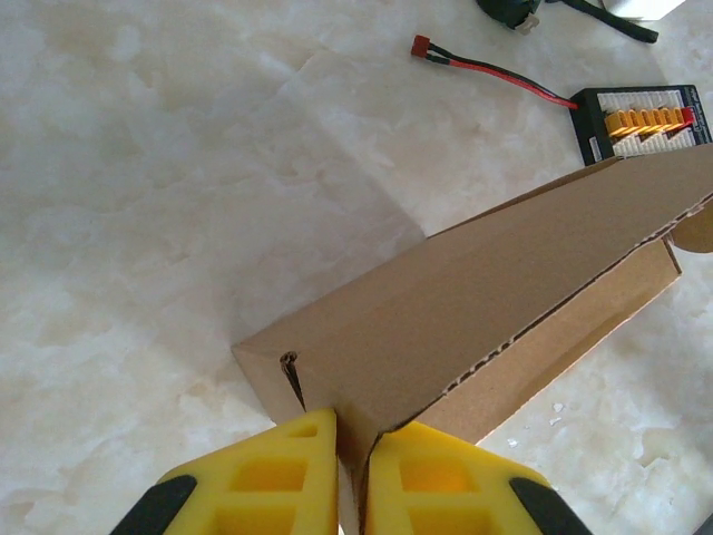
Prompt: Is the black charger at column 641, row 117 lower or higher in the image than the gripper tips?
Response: In the image, the black charger at column 641, row 117 appears higher than the gripper tips.

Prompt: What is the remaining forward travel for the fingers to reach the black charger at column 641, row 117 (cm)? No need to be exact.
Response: To be level with the black charger at column 641, row 117, the gripper must still advance 32 cm.

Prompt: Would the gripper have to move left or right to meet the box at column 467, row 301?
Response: The box at column 467, row 301 lies to the gripper's right.

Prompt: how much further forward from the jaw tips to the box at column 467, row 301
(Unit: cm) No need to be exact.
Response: Counting only the direction the gripper points, the box at column 467, row 301 is ahead of the jaw tips by 2 cm.

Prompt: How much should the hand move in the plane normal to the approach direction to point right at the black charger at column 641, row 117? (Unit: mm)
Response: To line the gripper up with the black charger at column 641, row 117 in its own frame, it should move 242 mm to the right and 28 mm up.

